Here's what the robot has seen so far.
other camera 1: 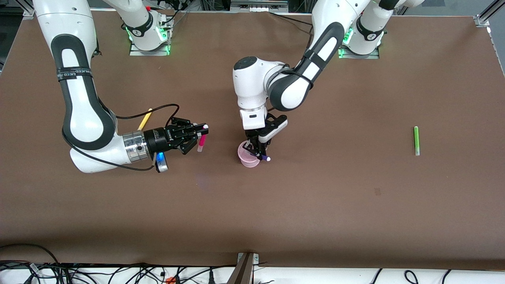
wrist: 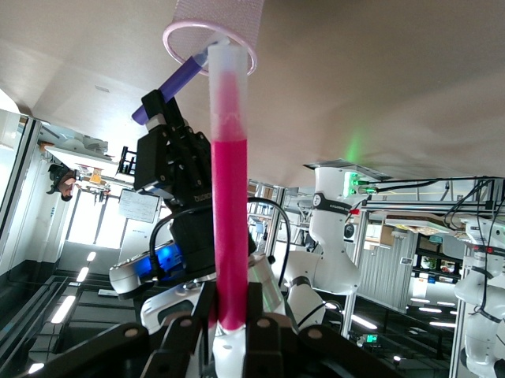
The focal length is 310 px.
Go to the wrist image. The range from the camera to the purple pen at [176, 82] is 30.9 cm.
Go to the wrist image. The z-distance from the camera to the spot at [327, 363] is 9.8 cm.
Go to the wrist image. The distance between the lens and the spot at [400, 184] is 100.2 cm.
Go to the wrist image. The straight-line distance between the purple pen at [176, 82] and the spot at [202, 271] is 19.1 cm.
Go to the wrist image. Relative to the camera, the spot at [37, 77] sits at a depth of 73.6 cm.
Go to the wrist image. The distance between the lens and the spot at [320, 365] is 10.2 cm.
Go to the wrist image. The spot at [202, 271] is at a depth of 29.7 cm.
